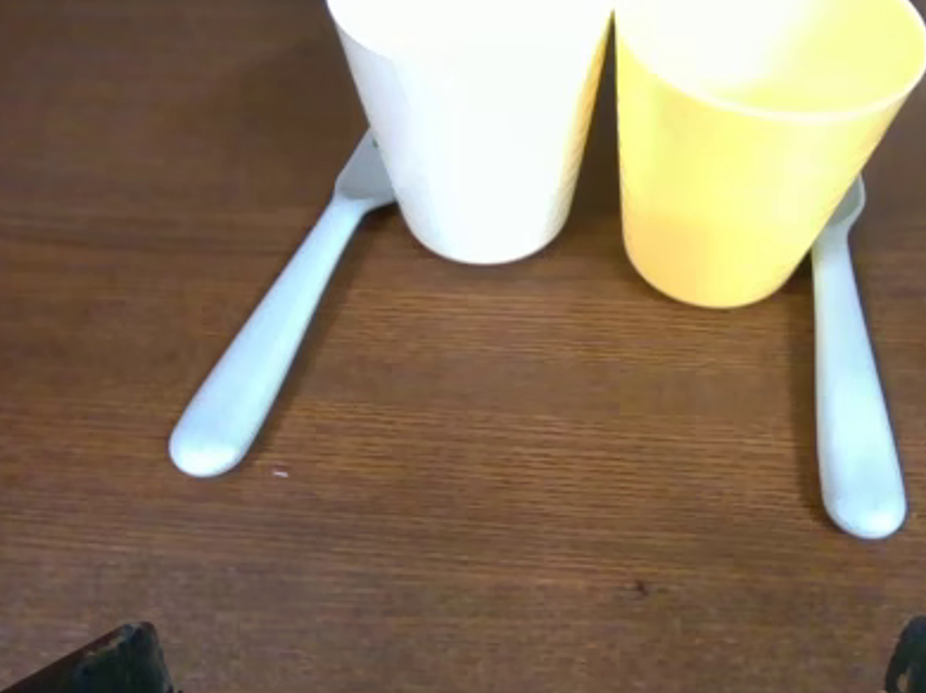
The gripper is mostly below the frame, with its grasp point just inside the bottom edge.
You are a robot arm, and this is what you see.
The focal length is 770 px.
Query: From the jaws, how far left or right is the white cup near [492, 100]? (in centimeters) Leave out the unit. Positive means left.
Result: +1.3
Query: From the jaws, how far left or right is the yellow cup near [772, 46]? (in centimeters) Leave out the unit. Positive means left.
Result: -6.6
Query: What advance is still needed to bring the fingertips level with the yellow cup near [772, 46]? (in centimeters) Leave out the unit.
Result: 17.4
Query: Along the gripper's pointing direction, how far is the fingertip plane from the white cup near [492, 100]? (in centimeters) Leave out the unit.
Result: 13.2
